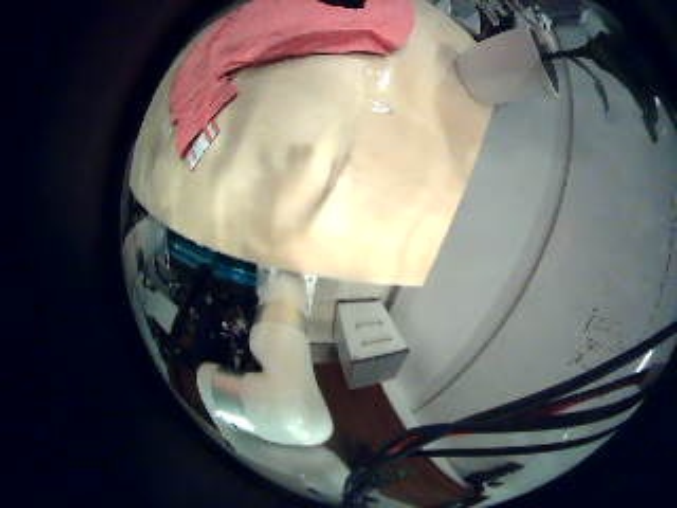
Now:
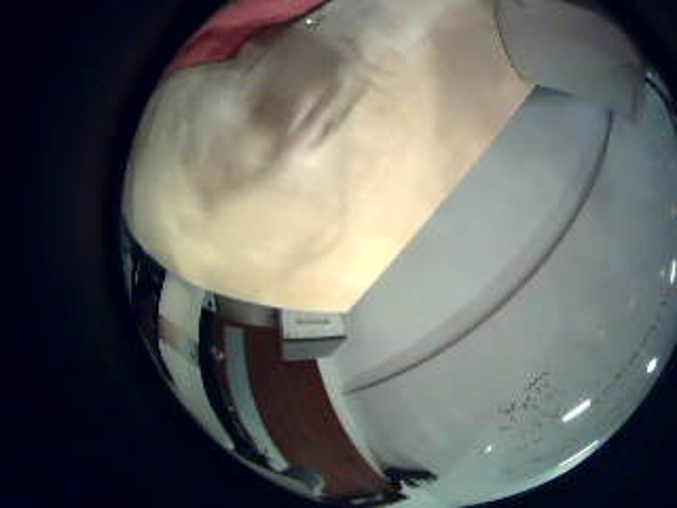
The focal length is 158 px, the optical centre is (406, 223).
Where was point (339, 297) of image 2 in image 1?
[417, 265]
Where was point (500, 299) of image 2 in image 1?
[534, 258]
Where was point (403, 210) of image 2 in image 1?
[444, 194]
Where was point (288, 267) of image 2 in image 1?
[389, 240]
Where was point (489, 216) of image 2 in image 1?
[502, 199]
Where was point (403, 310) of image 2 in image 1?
[458, 302]
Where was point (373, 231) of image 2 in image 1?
[432, 209]
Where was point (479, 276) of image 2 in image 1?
[511, 247]
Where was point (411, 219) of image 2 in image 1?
[450, 198]
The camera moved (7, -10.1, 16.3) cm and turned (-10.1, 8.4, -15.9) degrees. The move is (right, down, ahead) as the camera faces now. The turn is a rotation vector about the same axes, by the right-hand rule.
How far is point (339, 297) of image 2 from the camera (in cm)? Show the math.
Match in image 1: (417, 265)
Lens distortion: too large to triangulate
Estimated depth ≈ 26.2 cm
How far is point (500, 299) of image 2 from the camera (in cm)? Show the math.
Match in image 1: (534, 258)
Lens distortion: too large to triangulate
Estimated depth ≈ 49.7 cm
